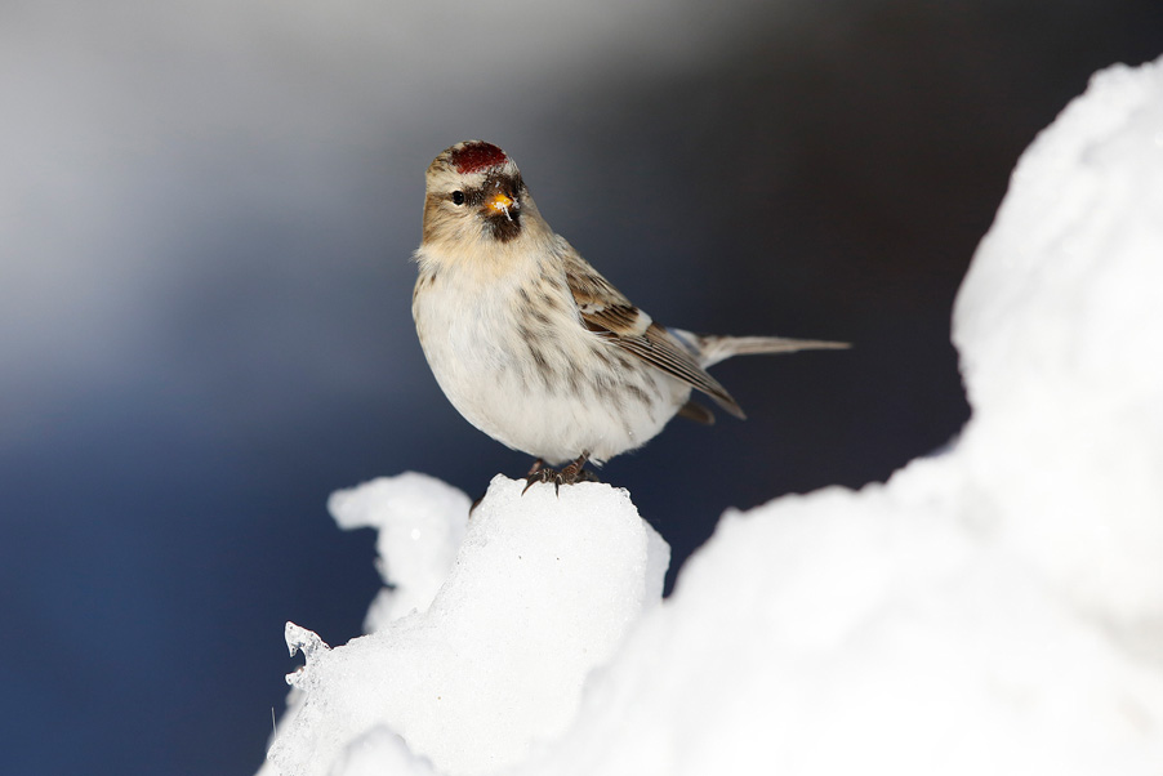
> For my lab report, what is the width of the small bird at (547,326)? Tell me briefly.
Best guess: 4.6 centimetres.
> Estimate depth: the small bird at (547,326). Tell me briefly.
Depth: 32.5 centimetres.
